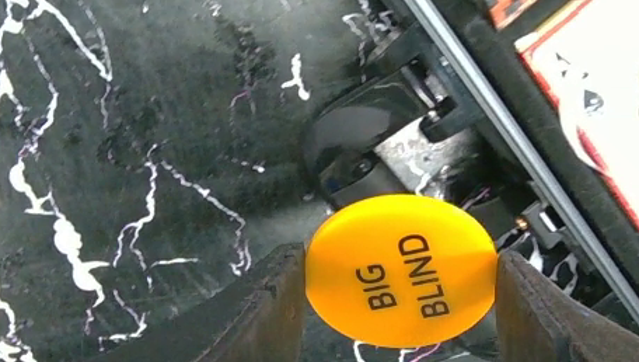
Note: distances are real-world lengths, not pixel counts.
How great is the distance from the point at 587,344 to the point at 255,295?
0.06 metres

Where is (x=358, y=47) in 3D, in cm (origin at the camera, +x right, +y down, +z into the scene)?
(1.5, -4.8, 21.9)

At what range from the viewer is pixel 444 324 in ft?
0.50

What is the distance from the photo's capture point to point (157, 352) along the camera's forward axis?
8.7cm

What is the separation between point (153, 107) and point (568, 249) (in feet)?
0.52

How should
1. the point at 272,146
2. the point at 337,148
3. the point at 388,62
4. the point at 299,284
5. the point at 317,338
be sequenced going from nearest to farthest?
1. the point at 299,284
2. the point at 388,62
3. the point at 337,148
4. the point at 272,146
5. the point at 317,338

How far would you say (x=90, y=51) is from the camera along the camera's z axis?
0.21 metres

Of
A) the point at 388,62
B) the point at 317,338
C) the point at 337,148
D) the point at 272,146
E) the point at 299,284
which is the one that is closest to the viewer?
the point at 299,284

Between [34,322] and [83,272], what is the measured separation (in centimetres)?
2.7

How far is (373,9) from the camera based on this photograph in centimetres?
21.5

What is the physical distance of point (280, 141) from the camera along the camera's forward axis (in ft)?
0.74

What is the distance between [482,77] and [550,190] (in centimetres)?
4.3

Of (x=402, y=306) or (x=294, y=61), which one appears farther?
(x=294, y=61)

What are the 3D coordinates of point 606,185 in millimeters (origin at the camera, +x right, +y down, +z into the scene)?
(106, 2, 211)

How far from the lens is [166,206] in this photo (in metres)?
0.23

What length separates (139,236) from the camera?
234 millimetres

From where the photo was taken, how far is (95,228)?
0.23 meters

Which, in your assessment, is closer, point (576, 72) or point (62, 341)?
point (576, 72)

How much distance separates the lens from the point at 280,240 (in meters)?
0.24

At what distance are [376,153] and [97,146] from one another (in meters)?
0.10

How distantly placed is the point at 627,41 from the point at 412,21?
81 millimetres

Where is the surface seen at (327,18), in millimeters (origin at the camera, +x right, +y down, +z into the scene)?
(3, -57, 215)

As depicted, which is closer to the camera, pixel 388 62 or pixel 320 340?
pixel 388 62
